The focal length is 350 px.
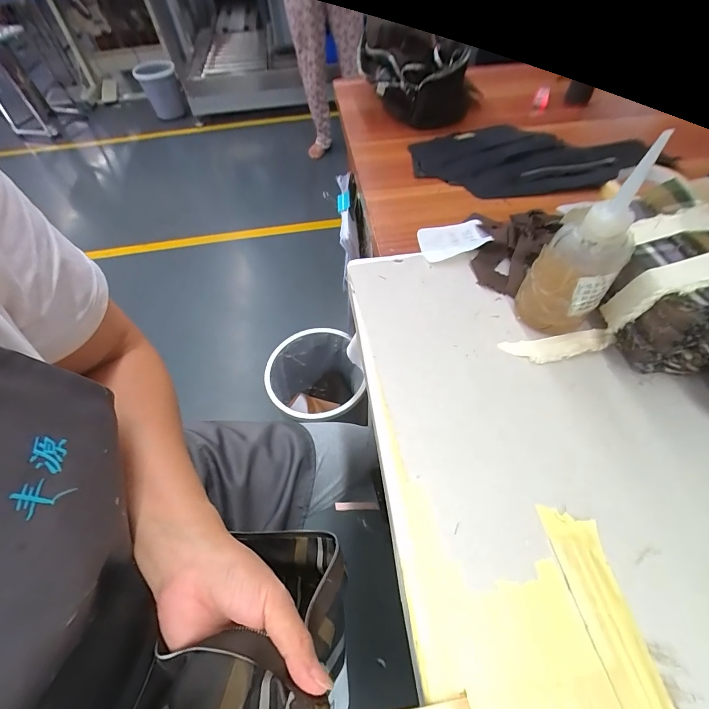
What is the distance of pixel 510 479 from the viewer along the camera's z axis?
0.898 feet

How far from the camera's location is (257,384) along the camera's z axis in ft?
5.520

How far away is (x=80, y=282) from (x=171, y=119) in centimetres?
251.7

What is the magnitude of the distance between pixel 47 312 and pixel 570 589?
0.370m

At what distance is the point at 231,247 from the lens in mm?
1589

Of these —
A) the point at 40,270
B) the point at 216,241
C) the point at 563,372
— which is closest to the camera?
the point at 40,270

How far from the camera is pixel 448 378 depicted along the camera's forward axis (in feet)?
1.073

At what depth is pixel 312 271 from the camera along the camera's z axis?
4.870ft

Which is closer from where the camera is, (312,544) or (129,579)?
(129,579)

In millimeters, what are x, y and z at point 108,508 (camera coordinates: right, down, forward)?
(-147, 92, 209)

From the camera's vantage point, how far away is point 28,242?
0.194 m

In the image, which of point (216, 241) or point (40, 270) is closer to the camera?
point (40, 270)

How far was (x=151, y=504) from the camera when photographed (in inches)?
10.08

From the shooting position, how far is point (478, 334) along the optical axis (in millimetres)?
351

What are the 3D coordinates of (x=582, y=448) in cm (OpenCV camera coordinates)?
(18.5, 7.6, 28.5)

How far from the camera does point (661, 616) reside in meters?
0.219

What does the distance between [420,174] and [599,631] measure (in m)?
0.541

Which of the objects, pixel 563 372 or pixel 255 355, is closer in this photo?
pixel 563 372

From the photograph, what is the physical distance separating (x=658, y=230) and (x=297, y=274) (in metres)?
1.340

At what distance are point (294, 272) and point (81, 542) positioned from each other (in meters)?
1.415

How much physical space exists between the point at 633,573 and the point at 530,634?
84 millimetres

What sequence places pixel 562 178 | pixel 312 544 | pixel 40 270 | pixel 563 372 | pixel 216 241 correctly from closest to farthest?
pixel 40 270, pixel 563 372, pixel 312 544, pixel 562 178, pixel 216 241

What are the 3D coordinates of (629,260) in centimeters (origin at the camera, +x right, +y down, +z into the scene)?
(22.9, -7.8, 29.3)
